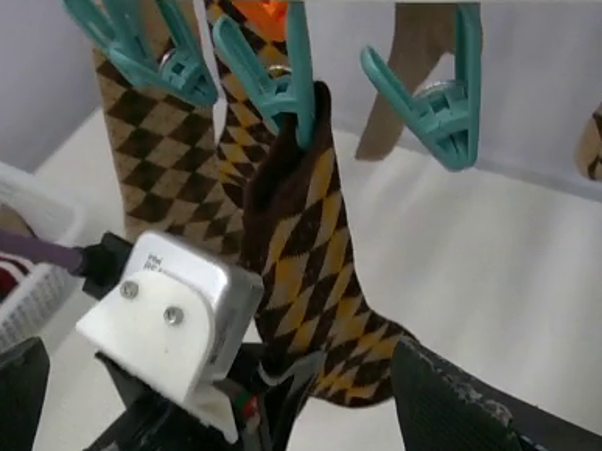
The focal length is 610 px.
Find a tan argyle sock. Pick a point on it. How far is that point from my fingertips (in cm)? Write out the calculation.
Where the fingertips would meet: at (216, 347), depth: about 14.9 cm
Tan argyle sock: at (161, 136), depth: about 41.4 cm
Forward = object depth - fingertip depth = 41.4 - 14.9 = 26.5 cm
Right of the fingertips: about -4.4 cm
Down from the fingertips: about -10.8 cm
Total distance = sqrt(forward^2 + right^2 + down^2) = sqrt(26.5^2 + (-4.4)^2 + (-10.8)^2) = 29.0 cm
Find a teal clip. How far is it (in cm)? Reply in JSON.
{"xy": [441, 112], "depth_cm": 19.4}
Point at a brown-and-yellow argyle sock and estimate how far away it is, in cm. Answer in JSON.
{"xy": [296, 243], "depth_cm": 26.9}
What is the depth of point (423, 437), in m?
0.124
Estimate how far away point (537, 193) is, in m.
0.691
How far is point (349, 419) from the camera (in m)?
0.565
